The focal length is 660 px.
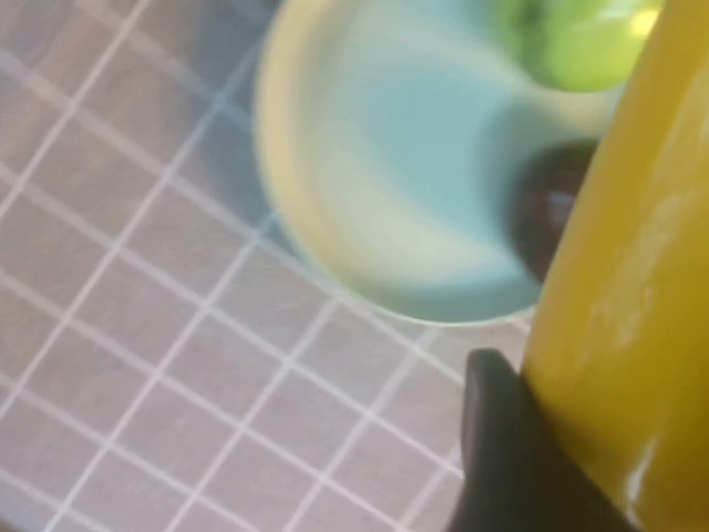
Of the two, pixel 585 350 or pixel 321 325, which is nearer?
pixel 585 350

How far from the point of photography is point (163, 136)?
11.74 inches

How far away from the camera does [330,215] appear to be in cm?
31.2

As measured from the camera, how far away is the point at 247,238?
1.011 ft

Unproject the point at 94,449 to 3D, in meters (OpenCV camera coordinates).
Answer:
(-0.113, 0.080, 0.304)

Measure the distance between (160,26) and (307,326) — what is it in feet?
0.490

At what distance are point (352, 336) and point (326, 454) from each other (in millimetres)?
61

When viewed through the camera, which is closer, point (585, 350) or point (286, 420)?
point (585, 350)

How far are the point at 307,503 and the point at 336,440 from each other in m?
0.036

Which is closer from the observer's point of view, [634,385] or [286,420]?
[634,385]

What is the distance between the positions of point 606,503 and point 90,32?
29.1cm

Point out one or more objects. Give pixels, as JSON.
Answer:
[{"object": "banana", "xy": [637, 267]}]

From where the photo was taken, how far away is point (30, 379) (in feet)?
0.981

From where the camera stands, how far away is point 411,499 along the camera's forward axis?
0.339 meters

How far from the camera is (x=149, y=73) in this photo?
11.62 inches

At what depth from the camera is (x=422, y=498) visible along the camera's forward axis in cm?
33.9

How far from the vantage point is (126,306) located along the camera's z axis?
0.303m

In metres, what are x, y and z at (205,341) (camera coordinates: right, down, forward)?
(-0.065, 0.032, 0.310)
